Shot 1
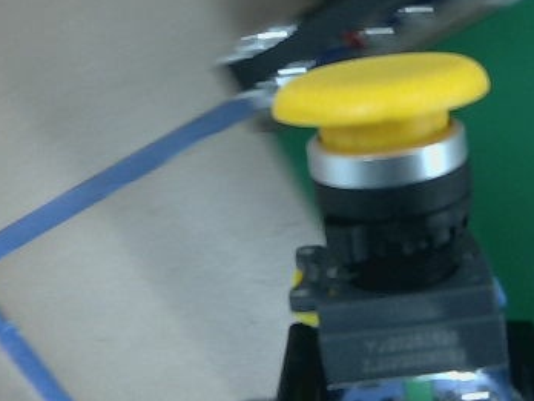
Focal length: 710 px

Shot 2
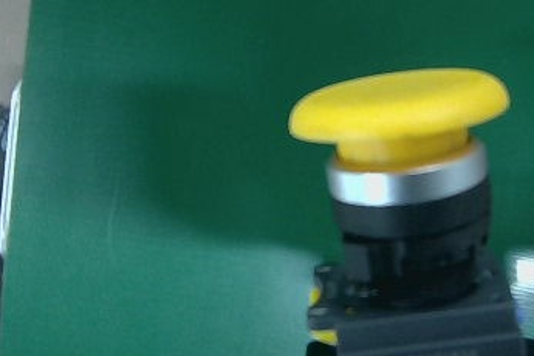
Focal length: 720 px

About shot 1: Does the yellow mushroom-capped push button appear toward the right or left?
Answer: Right
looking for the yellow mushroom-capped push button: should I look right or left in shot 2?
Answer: Right
